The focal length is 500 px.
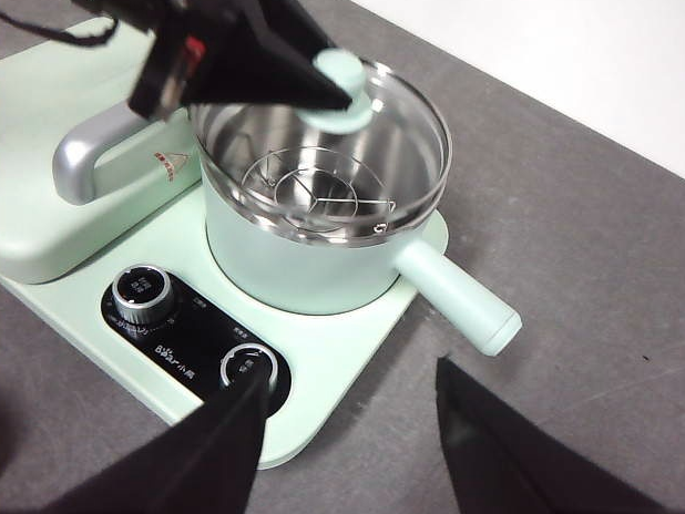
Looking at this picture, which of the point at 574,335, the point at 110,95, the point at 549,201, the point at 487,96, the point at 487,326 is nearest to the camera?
the point at 487,326

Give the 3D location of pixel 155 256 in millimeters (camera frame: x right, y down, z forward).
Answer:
(-127, 0, 343)

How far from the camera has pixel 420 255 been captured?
0.30 meters

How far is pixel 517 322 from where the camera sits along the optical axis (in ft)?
0.93

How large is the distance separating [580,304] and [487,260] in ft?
0.30

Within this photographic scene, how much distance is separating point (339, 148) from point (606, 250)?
0.31 meters

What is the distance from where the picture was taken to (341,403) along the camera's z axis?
0.36m

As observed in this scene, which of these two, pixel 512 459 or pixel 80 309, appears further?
pixel 80 309

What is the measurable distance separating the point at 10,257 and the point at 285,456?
19.8 cm

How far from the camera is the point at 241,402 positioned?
9.8 centimetres

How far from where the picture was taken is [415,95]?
0.33m

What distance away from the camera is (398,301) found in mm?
358

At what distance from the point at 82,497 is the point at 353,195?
31.7 cm

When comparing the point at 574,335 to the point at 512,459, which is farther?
the point at 574,335

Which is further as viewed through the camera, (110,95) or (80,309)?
(110,95)

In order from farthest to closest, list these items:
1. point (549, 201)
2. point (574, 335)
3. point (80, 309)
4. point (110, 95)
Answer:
1. point (549, 201)
2. point (574, 335)
3. point (110, 95)
4. point (80, 309)

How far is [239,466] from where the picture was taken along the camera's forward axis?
3.89 inches

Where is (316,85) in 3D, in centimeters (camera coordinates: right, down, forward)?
(-1.3, -8.7, 25.5)

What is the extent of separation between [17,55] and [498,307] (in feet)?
1.33

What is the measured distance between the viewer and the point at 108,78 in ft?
1.28

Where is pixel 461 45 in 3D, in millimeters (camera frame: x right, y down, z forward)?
(160, -283, 669)

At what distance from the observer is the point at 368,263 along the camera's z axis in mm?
296

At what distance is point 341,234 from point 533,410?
0.23m
